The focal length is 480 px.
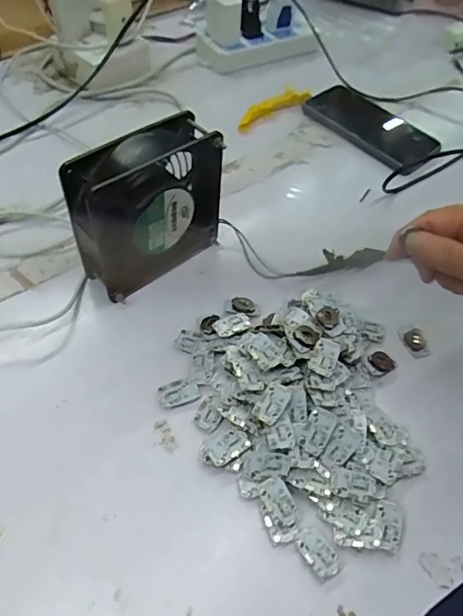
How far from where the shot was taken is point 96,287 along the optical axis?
0.417 metres

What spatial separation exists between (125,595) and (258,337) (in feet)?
0.598

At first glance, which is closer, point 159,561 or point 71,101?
point 159,561

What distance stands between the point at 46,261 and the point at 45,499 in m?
0.204

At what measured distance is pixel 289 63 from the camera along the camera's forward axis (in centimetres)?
65.5

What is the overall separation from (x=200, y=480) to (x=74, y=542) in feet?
0.281

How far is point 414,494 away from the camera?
12.97 inches

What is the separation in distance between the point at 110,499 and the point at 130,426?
51 mm

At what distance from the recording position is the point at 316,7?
75.5cm

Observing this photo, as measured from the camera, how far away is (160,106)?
575 millimetres

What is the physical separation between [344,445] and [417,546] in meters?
0.076

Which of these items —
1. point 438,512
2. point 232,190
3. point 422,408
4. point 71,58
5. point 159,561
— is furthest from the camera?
point 71,58

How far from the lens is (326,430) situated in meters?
0.326

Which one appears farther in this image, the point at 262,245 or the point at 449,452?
the point at 262,245

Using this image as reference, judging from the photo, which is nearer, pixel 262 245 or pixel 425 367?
pixel 425 367

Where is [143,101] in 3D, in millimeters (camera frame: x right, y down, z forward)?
(-105, -247, 579)

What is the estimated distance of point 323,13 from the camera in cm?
75.9

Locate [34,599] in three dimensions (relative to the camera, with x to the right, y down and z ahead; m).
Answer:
(-0.113, 0.168, 0.279)

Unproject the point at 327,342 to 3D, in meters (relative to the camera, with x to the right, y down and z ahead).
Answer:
(0.072, 0.026, 0.361)

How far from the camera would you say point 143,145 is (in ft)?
1.146

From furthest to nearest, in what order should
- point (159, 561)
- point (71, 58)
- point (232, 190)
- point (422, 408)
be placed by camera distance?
point (71, 58)
point (232, 190)
point (422, 408)
point (159, 561)

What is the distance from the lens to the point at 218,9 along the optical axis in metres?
0.598

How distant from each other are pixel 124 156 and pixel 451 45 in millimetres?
644
